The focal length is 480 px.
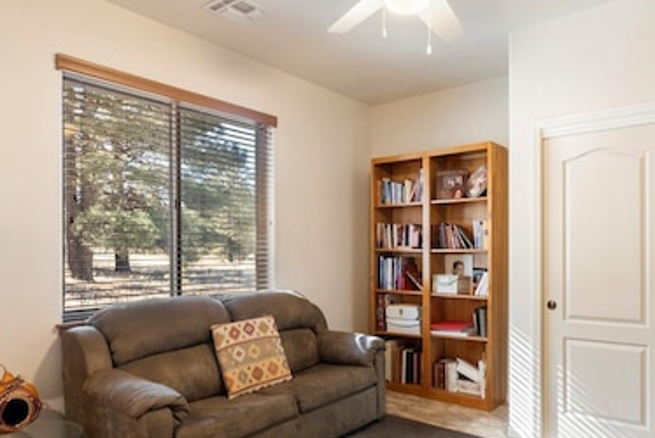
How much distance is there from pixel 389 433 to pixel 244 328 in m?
1.20

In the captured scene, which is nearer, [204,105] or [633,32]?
[633,32]

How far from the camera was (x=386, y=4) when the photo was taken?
2137mm

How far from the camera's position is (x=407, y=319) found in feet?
13.3

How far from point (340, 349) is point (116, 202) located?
5.72 feet

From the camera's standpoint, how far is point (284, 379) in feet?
9.92

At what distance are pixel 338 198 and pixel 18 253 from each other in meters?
2.47

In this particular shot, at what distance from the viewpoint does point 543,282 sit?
9.57 feet

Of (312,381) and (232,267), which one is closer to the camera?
(312,381)

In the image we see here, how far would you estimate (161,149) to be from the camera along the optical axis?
3.33 metres

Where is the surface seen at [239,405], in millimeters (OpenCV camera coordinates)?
(-447, 983, 2530)

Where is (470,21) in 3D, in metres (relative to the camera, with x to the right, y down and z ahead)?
(0.92, -1.25, 3.02)

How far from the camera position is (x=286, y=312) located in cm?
349

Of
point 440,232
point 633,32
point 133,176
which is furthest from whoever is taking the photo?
point 440,232

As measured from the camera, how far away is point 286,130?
160 inches

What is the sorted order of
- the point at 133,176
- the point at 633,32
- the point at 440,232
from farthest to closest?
the point at 440,232 > the point at 133,176 > the point at 633,32

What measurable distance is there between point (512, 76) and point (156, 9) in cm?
228

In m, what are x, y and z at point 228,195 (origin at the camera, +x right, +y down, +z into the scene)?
(-0.71, -0.16, 3.71)

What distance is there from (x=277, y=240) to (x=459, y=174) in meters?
1.61

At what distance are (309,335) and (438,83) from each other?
2.40 meters

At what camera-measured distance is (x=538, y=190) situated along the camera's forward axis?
9.64 ft

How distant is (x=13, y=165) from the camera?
8.87ft

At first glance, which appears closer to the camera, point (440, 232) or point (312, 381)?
point (312, 381)
